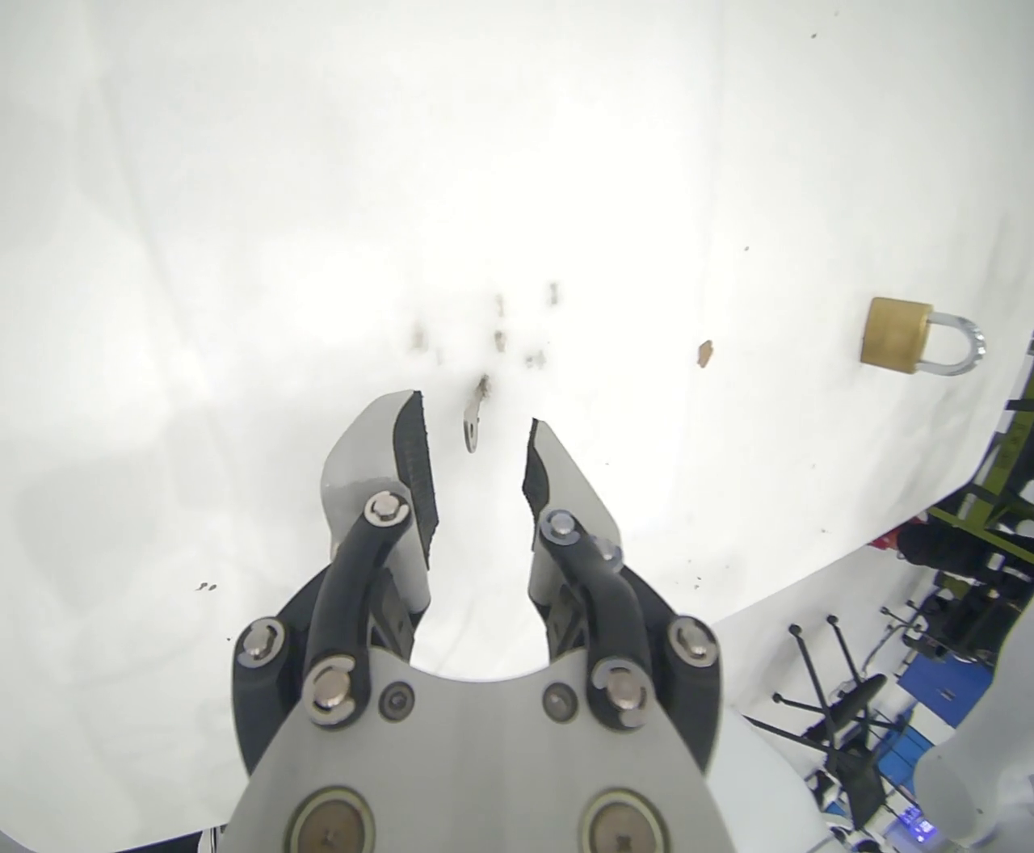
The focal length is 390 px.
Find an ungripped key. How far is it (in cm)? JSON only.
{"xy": [474, 407], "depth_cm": 15.8}
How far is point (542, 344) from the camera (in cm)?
15.9
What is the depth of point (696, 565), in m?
0.272
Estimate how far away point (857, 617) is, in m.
2.361
